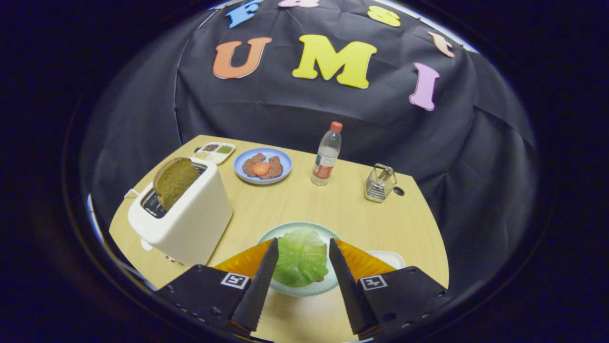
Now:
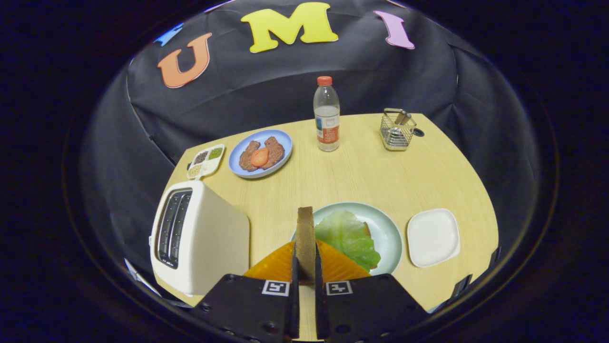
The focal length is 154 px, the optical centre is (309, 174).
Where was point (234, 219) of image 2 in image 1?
[222, 206]
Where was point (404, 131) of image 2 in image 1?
[385, 187]
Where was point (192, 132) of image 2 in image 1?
[212, 122]
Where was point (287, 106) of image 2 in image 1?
[300, 135]
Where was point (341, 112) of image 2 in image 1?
[339, 156]
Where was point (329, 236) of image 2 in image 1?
[293, 245]
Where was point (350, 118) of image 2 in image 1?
[346, 163]
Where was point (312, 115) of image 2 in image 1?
[315, 151]
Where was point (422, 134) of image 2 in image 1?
[402, 194]
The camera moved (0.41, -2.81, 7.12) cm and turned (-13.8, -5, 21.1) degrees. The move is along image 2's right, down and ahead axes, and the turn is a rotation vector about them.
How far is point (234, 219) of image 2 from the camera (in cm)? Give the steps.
Match in image 1: (222, 206)
Lens distortion: too large to triangulate
Estimated depth ≈ 23.5 cm
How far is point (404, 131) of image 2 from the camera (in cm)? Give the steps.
Match in image 1: (385, 187)
Lens distortion: too large to triangulate
Estimated depth ≈ 34.5 cm
